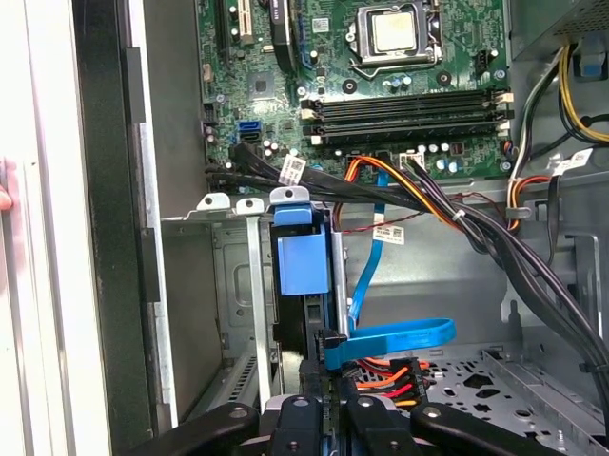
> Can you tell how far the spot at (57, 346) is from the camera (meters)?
I'd say 0.342 m.
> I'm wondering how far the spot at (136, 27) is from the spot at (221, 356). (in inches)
9.4 in or so.
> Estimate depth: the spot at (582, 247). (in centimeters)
Depth: 29.3 cm.
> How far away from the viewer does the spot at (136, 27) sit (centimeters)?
Maybe 15.9 cm.
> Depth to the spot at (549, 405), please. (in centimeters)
Maybe 21.7 cm.
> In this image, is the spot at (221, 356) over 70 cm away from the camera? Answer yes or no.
no
